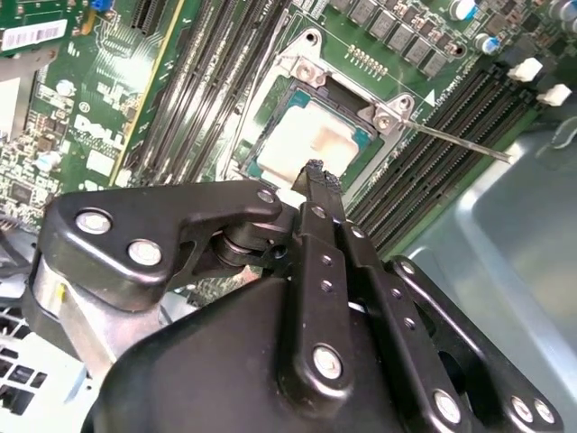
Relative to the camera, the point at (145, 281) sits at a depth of 2.6 in.
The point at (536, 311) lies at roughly 5.6 in from the camera.
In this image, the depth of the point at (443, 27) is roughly 6.3 in.
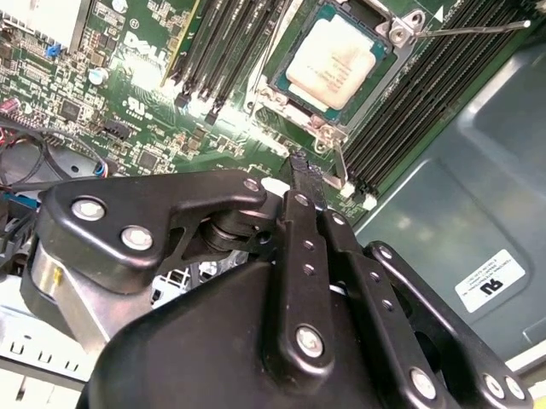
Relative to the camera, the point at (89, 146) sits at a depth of 9.4 in.
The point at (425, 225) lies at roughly 8.1 in from the camera.
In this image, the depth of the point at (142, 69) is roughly 8.3 in.
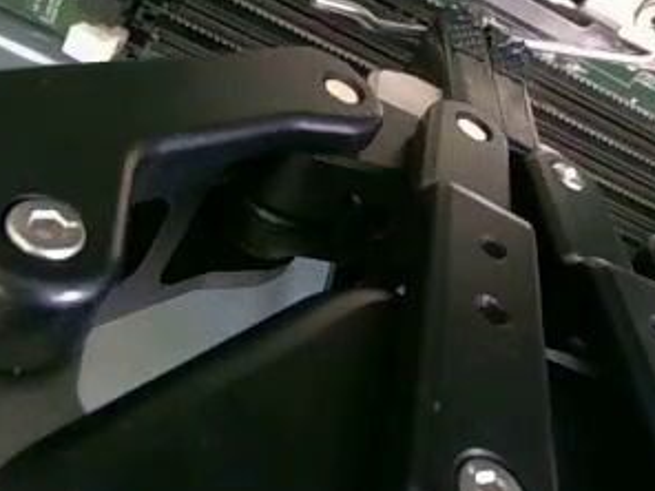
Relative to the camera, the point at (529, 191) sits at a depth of 4.6 in.
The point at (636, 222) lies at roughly 7.9 in from the camera.
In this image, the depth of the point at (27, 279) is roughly 2.7 in.
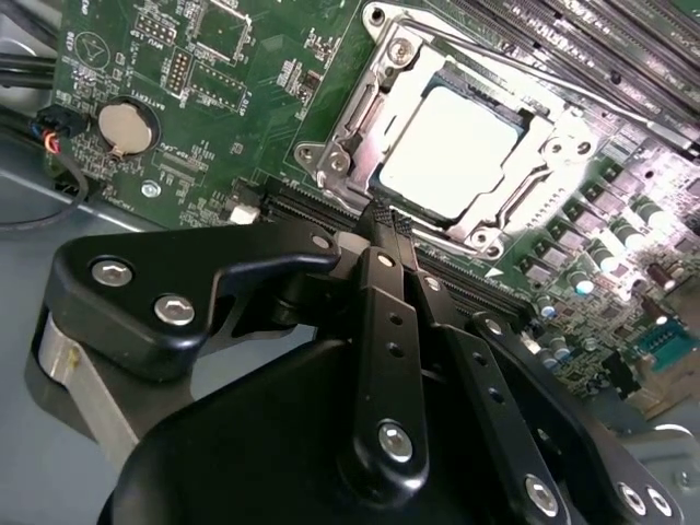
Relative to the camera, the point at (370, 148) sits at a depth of 6.5 in.
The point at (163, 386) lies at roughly 2.8 in from the camera.
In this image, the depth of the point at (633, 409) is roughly 8.8 in.
